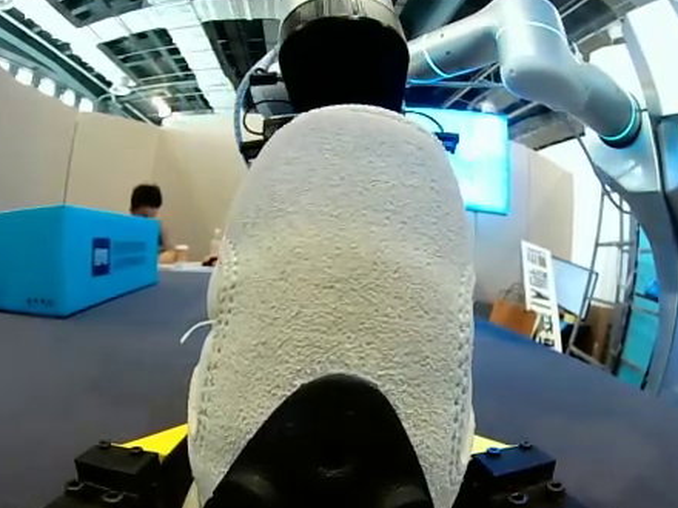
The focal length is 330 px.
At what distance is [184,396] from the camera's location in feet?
0.572

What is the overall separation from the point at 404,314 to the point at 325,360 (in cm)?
1.8

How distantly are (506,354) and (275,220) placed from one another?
1.167 ft

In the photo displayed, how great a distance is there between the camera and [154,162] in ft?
7.873

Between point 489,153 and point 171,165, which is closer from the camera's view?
point 489,153

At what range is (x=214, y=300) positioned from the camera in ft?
0.214

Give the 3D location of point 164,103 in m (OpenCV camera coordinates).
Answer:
(-2.935, -2.753, 4.676)

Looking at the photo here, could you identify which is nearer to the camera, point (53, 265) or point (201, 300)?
point (53, 265)

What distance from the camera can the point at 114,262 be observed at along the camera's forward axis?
1.428 feet

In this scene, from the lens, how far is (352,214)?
7.0 centimetres

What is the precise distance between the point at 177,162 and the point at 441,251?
2.787 m

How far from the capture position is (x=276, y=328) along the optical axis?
0.061 meters

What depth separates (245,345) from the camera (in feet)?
0.197

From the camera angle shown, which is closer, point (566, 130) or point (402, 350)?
point (402, 350)

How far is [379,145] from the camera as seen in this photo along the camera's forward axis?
2.97 inches

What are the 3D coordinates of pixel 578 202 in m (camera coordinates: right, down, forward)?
(2.349, -0.609, 2.556)

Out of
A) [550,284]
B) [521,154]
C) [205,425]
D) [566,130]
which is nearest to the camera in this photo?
[205,425]

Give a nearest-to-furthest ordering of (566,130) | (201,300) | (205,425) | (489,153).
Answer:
1. (205,425)
2. (201,300)
3. (489,153)
4. (566,130)

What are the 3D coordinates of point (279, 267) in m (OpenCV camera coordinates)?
(-0.012, 0.003, 0.066)

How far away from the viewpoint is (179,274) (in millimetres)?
829

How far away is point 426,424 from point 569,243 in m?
3.303

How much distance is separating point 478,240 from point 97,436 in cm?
231.5

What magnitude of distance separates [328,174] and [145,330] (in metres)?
0.319
